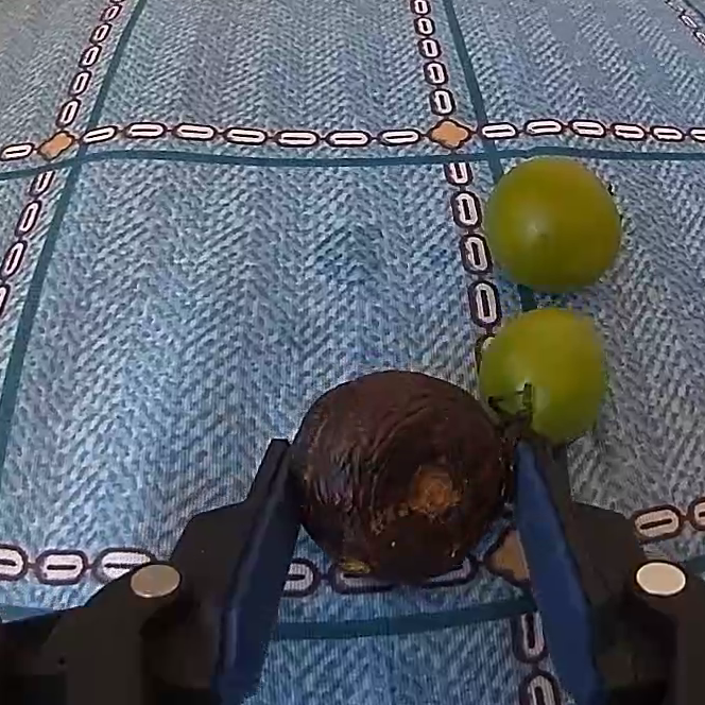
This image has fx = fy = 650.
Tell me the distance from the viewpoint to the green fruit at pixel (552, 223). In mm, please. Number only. 150
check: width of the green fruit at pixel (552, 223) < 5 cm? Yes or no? yes
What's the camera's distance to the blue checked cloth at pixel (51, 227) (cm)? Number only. 16.4
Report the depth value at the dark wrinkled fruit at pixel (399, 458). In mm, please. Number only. 108
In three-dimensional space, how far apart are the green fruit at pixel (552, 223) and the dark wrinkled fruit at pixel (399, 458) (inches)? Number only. 2.8
